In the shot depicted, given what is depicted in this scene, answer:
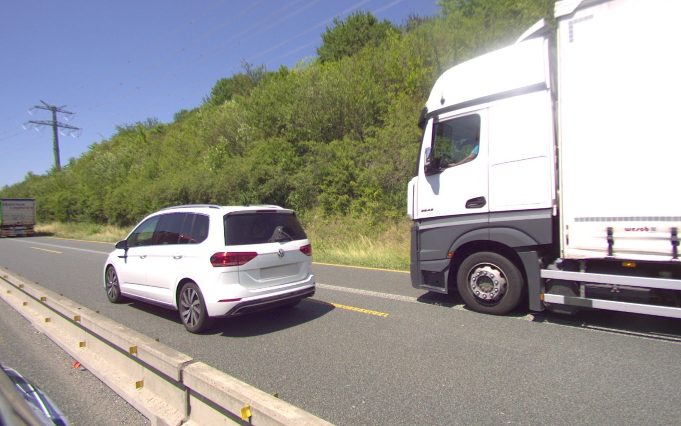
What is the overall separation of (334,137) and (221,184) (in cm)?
691

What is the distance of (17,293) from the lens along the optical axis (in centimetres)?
622

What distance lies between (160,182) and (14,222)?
1482 centimetres

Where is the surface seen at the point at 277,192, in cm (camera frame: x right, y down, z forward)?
(-314, -98, 1861)

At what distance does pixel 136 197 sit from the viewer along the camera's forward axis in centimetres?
3003

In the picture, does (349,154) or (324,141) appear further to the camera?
(324,141)

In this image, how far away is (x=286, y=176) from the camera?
18.0 meters

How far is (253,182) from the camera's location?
1879 cm

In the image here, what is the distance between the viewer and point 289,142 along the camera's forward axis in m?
22.0

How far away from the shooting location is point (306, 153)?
67.8ft

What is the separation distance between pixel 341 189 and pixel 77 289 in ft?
35.0

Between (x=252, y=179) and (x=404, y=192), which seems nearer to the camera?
(x=404, y=192)

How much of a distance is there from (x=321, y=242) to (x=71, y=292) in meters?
6.84

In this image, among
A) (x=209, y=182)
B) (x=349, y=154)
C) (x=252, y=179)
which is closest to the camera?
(x=349, y=154)

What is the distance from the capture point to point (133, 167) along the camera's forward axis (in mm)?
39626

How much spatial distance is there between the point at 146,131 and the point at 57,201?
722 inches

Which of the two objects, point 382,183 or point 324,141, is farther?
point 324,141

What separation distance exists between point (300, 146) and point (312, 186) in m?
4.26

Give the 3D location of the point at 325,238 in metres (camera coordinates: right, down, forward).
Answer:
(-0.14, 0.23, 3.45)

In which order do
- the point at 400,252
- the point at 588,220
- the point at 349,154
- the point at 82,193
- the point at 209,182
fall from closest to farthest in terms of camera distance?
the point at 400,252 < the point at 588,220 < the point at 349,154 < the point at 209,182 < the point at 82,193

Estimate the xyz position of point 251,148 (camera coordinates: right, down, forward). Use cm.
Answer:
(-574, -399, 2390)

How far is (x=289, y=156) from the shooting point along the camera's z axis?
18991mm

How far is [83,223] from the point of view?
39.4 metres
